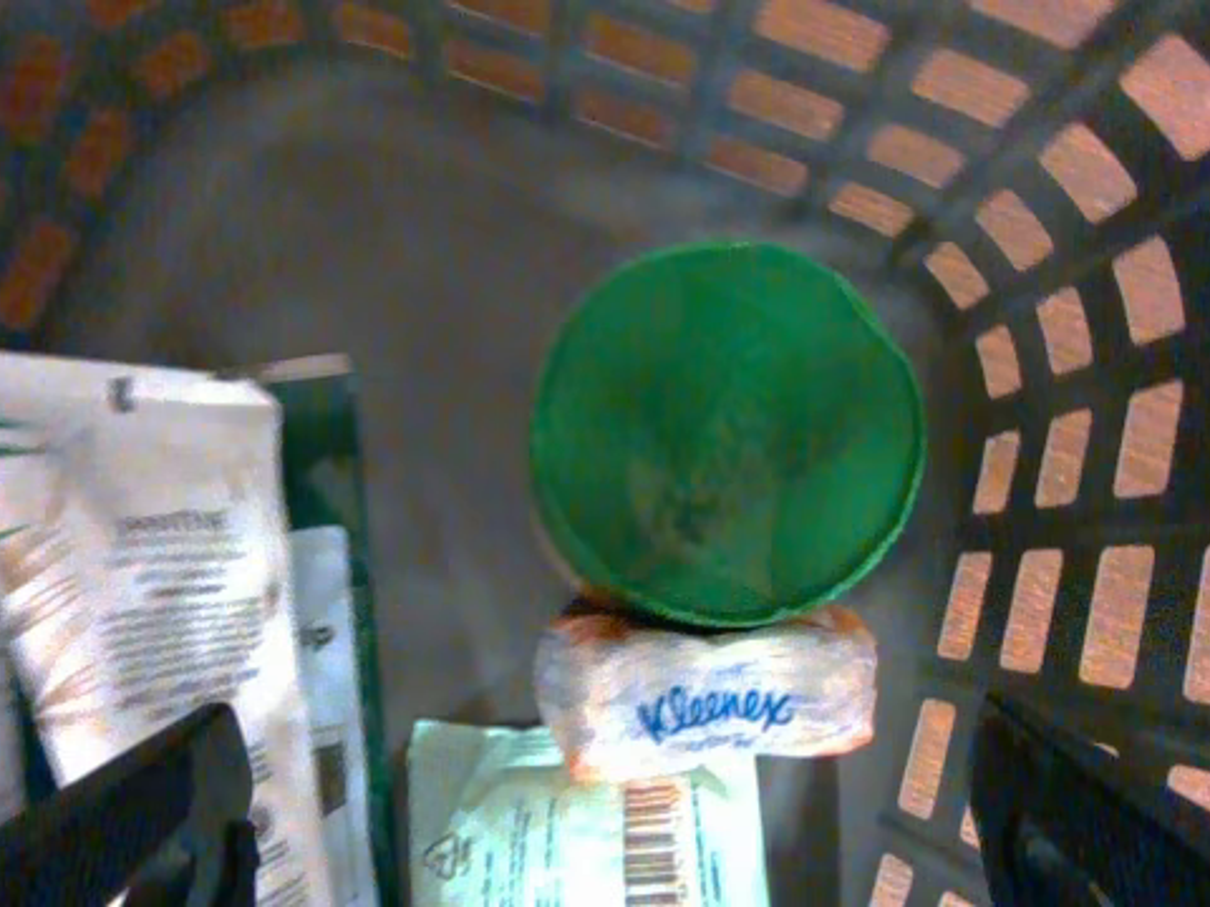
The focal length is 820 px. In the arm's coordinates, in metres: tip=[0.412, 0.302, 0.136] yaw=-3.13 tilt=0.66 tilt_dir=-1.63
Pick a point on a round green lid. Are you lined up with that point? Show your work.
Round green lid: pixel (724, 432)
Where the gripper would land if lowered straight down: (590, 712)
Error right in the picture ~ 0.022 m
Error up in the picture ~ 0.045 m
Picture right, in the arm's axes = (cos(yaw), sin(yaw)) = (cos(-3.13), sin(-3.13)) = (-1.000, -0.012)
Picture up, in the arm's axes = (-sin(yaw), cos(yaw)) = (0.012, -1.000)
Move = error right * picture right + error up * picture up = 0.022 * (-1.000, -0.012) + 0.045 * (0.012, -1.000) = (-0.021, -0.045) m
Goal = tip + move = (0.412, 0.302) + (-0.021, -0.045) = (0.391, 0.257) m
Distance to move = sqrt((-0.021)**2 + (-0.045)**2) = 0.050 m
Lined up (within 0.02 m)? 0.050 >= 0.02, so no
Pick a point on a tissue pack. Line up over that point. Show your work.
Tissue pack: pixel (704, 701)
Where the gripper would land if lowered straight down: (590, 712)
Error right in the picture ~ 0.019 m
Error up in the picture ~ 0.002 m
Picture right, in the arm's axes = (cos(yaw), sin(yaw)) = (cos(-3.13), sin(-3.13)) = (-1.000, -0.012)
Picture up, in the arm's axes = (-sin(yaw), cos(yaw)) = (0.012, -1.000)
Move = error right * picture right + error up * picture up = 0.019 * (-1.000, -0.012) + 0.002 * (0.012, -1.000) = (-0.019, -0.002) m
Goal = tip + move = (0.412, 0.302) + (-0.019, -0.002) = (0.393, 0.300) m
Distance to move = sqrt((-0.019)**2 + (-0.002)**2) = 0.019 m
Lined up before moving (within 0.02 m)? 0.019 < 0.02, so yes
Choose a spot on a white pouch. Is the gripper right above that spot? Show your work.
White pouch: pixel (134, 555)
Where the gripper would land if lowered straight down: (590, 712)
Error right in the picture ~ -0.089 m
Error up in the picture ~ 0.026 m
Picture right, in the arm's axes = (cos(yaw), sin(yaw)) = (cos(-3.13), sin(-3.13)) = (-1.000, -0.012)
Picture up, in the arm's axes = (-sin(yaw), cos(yaw)) = (0.012, -1.000)
Move = error right * picture right + error up * picture up = -0.089 * (-1.000, -0.012) + 0.026 * (0.012, -1.000) = (0.089, -0.025) m
Goal = tip + move = (0.412, 0.302) + (0.089, -0.025) = (0.501, 0.277) m
Distance to move = sqrt(0.089**2 + (-0.025)**2) = 0.092 m
Lined up (within 0.02 m)? 0.092 >= 0.02, so no
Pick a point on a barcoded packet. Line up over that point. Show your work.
Barcoded packet: pixel (558, 827)
Where the gripper would land if lowered straight down: (590, 712)
Error right in the picture ~ -0.004 m
Error up in the picture ~ -0.030 m
Picture right, in the arm's axes = (cos(yaw), sin(yaw)) = (cos(-3.13), sin(-3.13)) = (-1.000, -0.012)
Picture up, in the arm's axes = (-sin(yaw), cos(yaw)) = (0.012, -1.000)
Move = error right * picture right + error up * picture up = -0.004 * (-1.000, -0.012) + (-0.030) * (0.012, -1.000) = (0.004, 0.030) m
Goal = tip + move = (0.412, 0.302) + (0.004, 0.030) = (0.416, 0.332) m
Distance to move = sqrt(0.004**2 + 0.030**2) = 0.030 m
Lined up before moving (within 0.02 m)? 0.030 >= 0.02, so no
